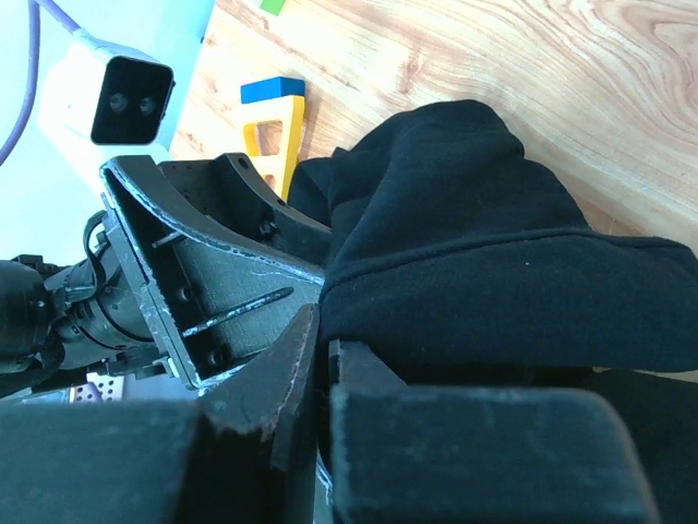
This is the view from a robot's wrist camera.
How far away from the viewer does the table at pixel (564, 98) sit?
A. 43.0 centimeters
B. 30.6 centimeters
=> B. 30.6 centimeters
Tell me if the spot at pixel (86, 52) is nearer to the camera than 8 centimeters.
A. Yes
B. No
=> B. No
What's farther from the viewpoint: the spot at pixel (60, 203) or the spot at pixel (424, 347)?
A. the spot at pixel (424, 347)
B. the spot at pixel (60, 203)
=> B. the spot at pixel (60, 203)
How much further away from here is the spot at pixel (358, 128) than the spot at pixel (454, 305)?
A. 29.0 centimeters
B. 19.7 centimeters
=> A. 29.0 centimeters
